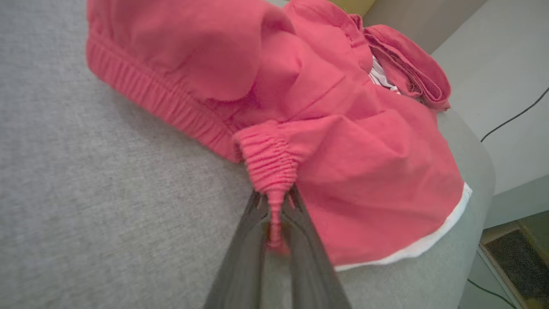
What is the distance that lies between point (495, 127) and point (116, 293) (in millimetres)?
1099

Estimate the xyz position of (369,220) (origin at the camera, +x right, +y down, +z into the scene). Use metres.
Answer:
(0.059, 0.035, 0.129)

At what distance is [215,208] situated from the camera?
10.1cm

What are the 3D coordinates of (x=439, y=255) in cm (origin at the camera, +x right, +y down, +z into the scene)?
(14.9, 8.3, 18.4)

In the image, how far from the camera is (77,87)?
0.100 meters

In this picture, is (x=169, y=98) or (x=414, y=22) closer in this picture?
(x=169, y=98)

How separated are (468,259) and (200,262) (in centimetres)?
26.9

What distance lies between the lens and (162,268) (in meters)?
0.082

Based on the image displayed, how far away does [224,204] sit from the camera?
0.104 meters

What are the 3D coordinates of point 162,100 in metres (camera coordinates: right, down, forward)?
(-0.051, -0.029, 0.095)

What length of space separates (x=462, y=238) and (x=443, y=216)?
0.081m

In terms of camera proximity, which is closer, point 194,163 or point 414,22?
point 194,163

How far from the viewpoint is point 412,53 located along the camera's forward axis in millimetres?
242

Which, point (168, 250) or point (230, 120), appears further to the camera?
point (230, 120)

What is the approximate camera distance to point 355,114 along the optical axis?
0.117 m

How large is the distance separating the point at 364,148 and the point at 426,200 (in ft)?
0.331

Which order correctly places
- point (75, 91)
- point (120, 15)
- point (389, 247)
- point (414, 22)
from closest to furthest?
point (120, 15) → point (75, 91) → point (389, 247) → point (414, 22)

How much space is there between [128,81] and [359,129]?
109 mm

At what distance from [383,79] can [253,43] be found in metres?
0.212

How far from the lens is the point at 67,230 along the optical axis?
73mm

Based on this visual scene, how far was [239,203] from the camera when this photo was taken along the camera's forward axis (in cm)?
10.8

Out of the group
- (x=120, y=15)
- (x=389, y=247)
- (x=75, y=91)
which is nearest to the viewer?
(x=120, y=15)

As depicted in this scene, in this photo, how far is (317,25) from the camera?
8.76 inches
